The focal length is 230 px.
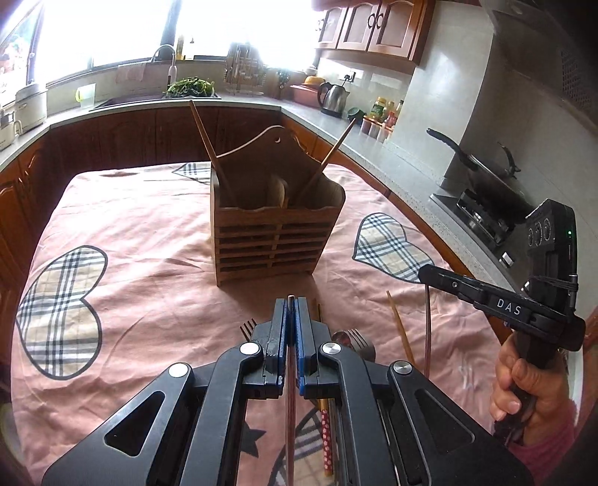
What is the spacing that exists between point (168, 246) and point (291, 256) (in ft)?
0.593

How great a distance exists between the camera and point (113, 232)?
295 millimetres

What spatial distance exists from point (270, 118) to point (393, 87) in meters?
0.786

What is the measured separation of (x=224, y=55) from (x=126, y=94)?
0.799 metres

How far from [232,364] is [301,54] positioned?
2.245 metres

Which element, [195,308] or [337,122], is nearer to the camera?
[195,308]

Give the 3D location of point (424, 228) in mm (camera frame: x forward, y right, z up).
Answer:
(522, 352, 42)

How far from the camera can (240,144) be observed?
4.153 ft

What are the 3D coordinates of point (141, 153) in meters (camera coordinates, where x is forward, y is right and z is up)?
(1.047, -0.832, 0.525)

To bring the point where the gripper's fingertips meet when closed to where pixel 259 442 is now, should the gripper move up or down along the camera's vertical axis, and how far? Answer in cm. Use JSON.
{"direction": "down", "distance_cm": 14.9}

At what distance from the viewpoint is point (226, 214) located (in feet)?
0.715

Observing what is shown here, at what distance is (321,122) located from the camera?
1020 millimetres

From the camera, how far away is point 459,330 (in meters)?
0.287

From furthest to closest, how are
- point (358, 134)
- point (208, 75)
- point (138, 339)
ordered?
point (208, 75)
point (358, 134)
point (138, 339)

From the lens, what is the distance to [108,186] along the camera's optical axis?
37.6 cm

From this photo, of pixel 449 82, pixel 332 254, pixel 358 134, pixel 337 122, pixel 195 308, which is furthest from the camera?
pixel 337 122

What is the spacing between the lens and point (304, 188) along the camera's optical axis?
0.296 m

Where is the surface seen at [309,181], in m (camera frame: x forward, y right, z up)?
(0.293, 0.028, 0.084)

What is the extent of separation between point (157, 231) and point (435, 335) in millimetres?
459

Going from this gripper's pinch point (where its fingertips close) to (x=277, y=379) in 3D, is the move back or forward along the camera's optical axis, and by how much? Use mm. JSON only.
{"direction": "back", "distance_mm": 63}

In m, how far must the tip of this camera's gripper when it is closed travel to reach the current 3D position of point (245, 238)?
0.134

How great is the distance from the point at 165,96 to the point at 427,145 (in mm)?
1446

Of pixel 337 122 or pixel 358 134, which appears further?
pixel 337 122

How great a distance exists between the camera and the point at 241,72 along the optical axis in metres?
1.226

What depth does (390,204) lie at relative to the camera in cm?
57.4

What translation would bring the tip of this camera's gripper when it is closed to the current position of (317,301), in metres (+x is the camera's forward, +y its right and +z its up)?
(0.172, 0.040, -0.040)

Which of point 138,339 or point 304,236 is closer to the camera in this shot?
point 138,339
